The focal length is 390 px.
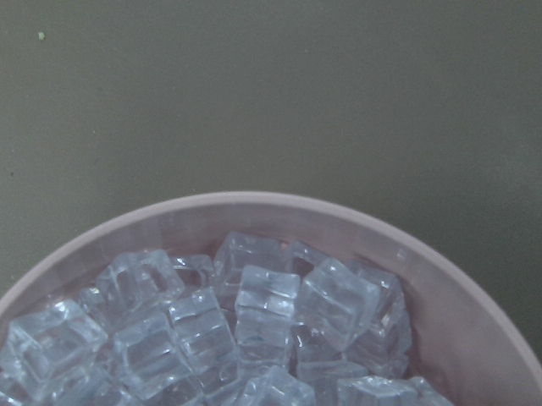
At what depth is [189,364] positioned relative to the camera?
0.522ft

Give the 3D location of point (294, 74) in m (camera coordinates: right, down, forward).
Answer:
(0.013, -0.073, 0.219)

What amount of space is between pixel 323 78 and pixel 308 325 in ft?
0.445

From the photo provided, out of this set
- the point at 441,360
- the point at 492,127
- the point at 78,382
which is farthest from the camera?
the point at 492,127

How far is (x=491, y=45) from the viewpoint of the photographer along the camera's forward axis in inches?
8.54

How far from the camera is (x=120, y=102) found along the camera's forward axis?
22.1cm

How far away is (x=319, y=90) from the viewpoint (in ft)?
0.718

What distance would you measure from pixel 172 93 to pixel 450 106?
0.154 meters

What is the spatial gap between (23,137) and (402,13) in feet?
0.733

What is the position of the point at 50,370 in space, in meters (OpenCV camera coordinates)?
(-0.076, 0.057, 0.135)

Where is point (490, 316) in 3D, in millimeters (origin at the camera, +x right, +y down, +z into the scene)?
(69, 35, 124)

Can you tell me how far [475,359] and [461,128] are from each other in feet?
0.411

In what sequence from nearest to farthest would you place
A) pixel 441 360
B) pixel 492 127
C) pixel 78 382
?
pixel 78 382
pixel 441 360
pixel 492 127

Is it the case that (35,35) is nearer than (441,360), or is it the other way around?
(441,360)

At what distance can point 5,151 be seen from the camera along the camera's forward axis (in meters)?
0.222

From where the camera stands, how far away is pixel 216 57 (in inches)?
8.67

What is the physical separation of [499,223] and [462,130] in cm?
5.5

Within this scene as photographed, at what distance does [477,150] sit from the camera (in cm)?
21.6

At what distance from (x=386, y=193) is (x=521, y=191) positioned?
0.073m

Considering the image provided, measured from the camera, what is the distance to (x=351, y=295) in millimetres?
145

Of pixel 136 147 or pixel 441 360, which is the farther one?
pixel 136 147

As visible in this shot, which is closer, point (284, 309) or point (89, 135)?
point (284, 309)

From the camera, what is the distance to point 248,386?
163mm
